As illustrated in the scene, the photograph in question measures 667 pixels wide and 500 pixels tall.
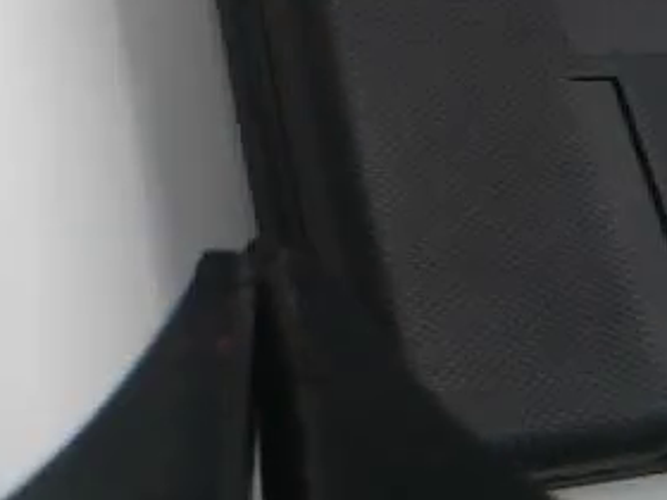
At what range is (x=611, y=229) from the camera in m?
0.260

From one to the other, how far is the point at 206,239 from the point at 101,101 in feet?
0.143

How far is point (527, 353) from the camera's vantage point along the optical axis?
0.244 metres

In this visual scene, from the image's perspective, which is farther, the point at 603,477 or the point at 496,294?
the point at 603,477

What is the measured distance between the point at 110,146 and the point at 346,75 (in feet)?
0.222

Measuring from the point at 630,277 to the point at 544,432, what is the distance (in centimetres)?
4.1

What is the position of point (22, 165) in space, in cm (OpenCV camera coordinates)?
(-7.4, -2.0, 27.6)

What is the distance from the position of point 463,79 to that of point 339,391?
180mm

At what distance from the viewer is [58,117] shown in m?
0.283

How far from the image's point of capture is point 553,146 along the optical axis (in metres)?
0.263

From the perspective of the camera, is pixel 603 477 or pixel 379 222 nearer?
pixel 379 222

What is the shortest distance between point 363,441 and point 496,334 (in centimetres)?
16.3

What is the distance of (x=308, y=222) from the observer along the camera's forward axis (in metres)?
0.256

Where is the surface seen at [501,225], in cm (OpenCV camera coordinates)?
(3.5, -0.6, 25.2)

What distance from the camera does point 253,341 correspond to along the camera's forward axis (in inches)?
3.91

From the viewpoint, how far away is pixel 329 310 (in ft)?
0.344

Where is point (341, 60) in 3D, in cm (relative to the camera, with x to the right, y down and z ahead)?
(0.2, -4.1, 25.3)

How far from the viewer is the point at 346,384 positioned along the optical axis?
9.2cm

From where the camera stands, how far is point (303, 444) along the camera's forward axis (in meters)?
0.084

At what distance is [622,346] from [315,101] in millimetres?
81
